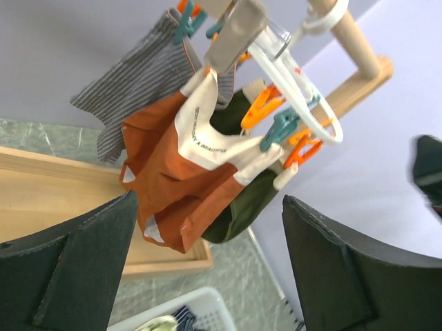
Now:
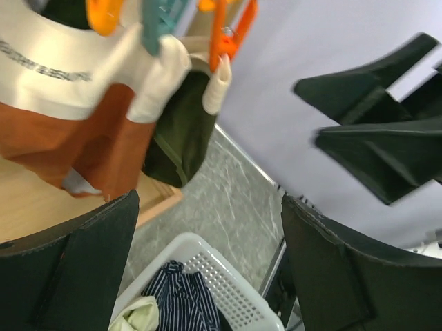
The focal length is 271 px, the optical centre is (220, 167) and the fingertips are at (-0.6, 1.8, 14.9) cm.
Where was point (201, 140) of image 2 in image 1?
[258, 207]
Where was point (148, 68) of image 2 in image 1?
[256, 156]
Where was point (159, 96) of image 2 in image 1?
[258, 168]
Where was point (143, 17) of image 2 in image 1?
[266, 131]
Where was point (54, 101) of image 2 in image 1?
[201, 156]
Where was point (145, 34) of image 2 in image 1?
[265, 139]
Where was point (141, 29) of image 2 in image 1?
[262, 138]
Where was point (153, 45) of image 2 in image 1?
[267, 145]
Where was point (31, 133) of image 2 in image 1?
[177, 168]
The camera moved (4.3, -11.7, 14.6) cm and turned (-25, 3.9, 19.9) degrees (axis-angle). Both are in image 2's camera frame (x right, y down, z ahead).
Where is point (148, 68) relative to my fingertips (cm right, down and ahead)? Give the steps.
Same point in image 1: (256, 156)
Lens distortion: small
With the camera's turn undone = (256, 156) rotated by (25, -3.9, -19.9) degrees = (212, 20)
Disparity in x = 212 - 148 = 64 px
Pixels from centre = 212 - 220 = -8 px
Depth = (focal length · move right - pixels from centre · move ahead) / disparity = (271 · 4.3 - (-8) · 14.6) / 64 = (1165.3 - (-116.8)) / 64 = 1282.1 / 64 = 20.0 cm
Right of the camera = (x - centre x) · depth / focal length = (148 - 220) · 20.0 / 271 = -5.3 cm
Down from the camera = (y - centre y) · depth / focal length = (68 - 167) · 20.0 / 271 = -7.3 cm
Offset = (right, down, depth) - fingertips = (-5.3, -7.3, 20.0) - (-0.6, 1.8, 14.9) = (-4.7, -9.1, 5.1) cm
Between the fingers? no
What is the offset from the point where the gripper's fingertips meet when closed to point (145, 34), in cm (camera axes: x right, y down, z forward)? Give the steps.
Same point in image 1: (265, 139)
Lens distortion: small
With the camera's turn undone = (265, 139) rotated by (25, -3.9, -19.9) degrees = (215, -5)
Disparity in x = 215 - 145 = 70 px
Pixels from centre = 215 - 220 = -5 px
Depth = (focal length · move right - pixels from centre · move ahead) / disparity = (271 · 4.3 - (-5) · 14.6) / 70 = (1165.3 - (-73)) / 70 = 1238.3 / 70 = 17.7 cm
Right of the camera = (x - centre x) · depth / focal length = (145 - 220) · 17.7 / 271 = -4.9 cm
Down from the camera = (y - centre y) · depth / focal length = (34 - 167) · 17.7 / 271 = -8.7 cm
Offset = (right, down, depth) - fingertips = (-4.9, -8.7, 17.7) - (-0.6, 1.8, 14.9) = (-4.3, -10.5, 2.8) cm
Between the fingers? no
